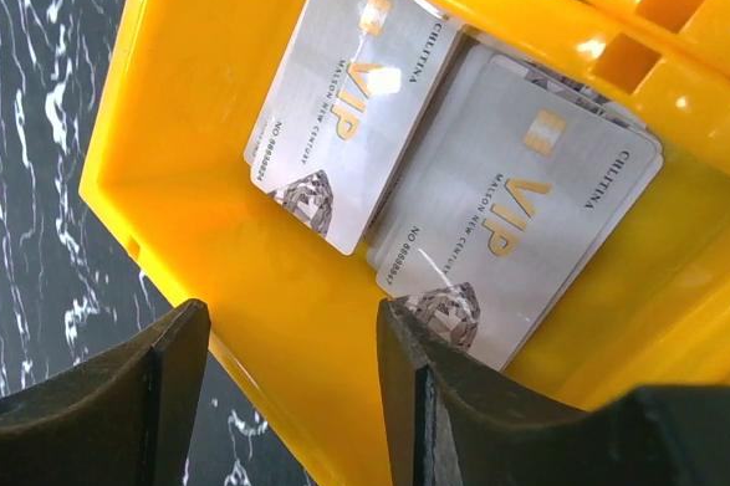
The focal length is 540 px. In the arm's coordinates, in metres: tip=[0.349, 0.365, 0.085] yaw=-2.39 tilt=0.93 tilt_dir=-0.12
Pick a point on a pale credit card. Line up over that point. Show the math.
Pale credit card: at (369, 49)
Going straight down, the gripper lands at: (393, 273)
Gap right in the picture ~ -0.003 m
Gap up in the picture ~ 0.073 m
Picture right, in the arm's axes = (cos(yaw), sin(yaw)) = (cos(-2.39), sin(-2.39)) = (-0.731, -0.683)
Picture up, in the arm's axes = (-sin(yaw), cos(yaw)) = (0.683, -0.731)
Move = gap right * picture right + gap up * picture up = -0.003 * (-0.731, -0.683) + 0.073 * (0.683, -0.731) = (0.052, -0.051) m
New position = tip + move = (0.349, 0.365) + (0.052, -0.051) = (0.401, 0.314) m
Length of the move = sqrt(0.052**2 + (-0.051)**2) = 0.073 m
Already lined up (within 0.02 m)? 0.073 >= 0.02, so no
